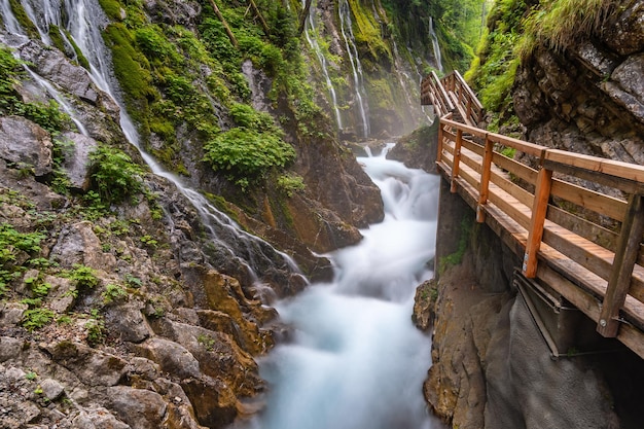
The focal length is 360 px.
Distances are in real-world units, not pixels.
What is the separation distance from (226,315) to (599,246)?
5184 millimetres

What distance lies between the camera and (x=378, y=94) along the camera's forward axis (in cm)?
2320

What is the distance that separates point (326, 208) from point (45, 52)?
7.68 meters

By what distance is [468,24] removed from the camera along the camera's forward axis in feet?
124

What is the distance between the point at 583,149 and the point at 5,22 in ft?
33.7

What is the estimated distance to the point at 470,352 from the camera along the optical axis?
17.6 feet

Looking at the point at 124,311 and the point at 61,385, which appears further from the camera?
the point at 124,311

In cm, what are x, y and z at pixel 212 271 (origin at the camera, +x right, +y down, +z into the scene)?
(-200, 103, 651)

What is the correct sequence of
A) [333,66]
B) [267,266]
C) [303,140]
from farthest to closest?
[333,66] > [303,140] > [267,266]

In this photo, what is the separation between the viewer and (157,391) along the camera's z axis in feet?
12.9

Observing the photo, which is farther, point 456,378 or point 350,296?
point 350,296

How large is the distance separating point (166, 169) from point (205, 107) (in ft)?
7.39

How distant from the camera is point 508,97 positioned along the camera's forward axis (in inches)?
302

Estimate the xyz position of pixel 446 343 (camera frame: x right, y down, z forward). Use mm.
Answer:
(2107, 2167, 6016)

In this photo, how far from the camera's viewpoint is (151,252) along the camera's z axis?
231 inches

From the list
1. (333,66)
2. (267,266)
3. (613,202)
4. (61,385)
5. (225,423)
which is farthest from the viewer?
(333,66)

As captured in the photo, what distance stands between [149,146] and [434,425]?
804 cm

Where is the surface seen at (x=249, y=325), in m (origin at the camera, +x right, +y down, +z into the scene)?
(-1.33, 2.04, 6.57)

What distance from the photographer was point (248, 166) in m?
9.09

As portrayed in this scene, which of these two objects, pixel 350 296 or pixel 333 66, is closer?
pixel 350 296

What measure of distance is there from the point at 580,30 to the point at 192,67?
9.30m

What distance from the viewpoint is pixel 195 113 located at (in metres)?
9.32

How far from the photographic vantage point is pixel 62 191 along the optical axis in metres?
5.25
